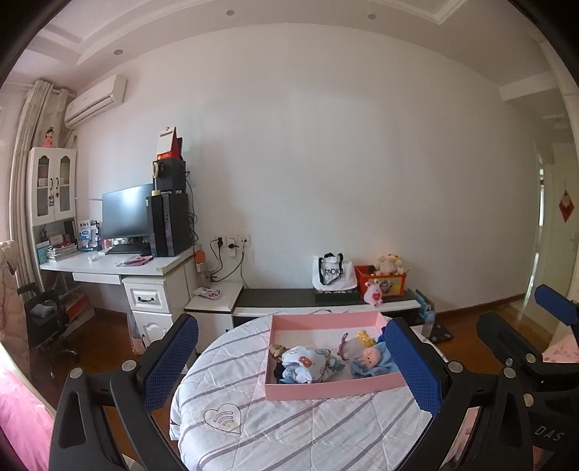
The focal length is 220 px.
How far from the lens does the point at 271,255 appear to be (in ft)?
5.133

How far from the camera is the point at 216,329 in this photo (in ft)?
4.198

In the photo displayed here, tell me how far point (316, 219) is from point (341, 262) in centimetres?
33.0

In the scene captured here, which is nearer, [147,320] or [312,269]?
[147,320]

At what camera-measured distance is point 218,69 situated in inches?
47.78

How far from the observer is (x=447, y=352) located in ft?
4.531

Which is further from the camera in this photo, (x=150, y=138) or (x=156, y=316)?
(x=150, y=138)

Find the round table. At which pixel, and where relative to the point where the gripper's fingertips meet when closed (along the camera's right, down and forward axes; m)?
[253, 405], offset (-0.075, 0.264, 0.239)

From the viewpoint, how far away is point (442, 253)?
155.5 centimetres

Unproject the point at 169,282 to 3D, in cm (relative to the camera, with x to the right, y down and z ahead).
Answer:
(-69.0, 15.9, 114.1)

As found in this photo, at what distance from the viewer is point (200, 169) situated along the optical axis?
1.414 meters

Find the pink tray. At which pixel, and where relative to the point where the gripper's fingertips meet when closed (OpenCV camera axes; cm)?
[325, 390], offset (6.8, 23.6, 25.7)

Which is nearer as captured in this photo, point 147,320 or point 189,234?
point 147,320

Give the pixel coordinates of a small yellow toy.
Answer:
(365, 338)

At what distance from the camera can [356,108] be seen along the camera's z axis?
129.8 centimetres

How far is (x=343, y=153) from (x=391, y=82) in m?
0.770

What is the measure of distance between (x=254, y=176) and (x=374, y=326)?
3.903 ft

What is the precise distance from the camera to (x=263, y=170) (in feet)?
4.657

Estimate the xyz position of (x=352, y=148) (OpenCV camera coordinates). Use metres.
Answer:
(0.413, -0.715, 1.376)

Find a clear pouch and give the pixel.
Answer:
(349, 347)

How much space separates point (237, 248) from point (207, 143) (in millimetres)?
785
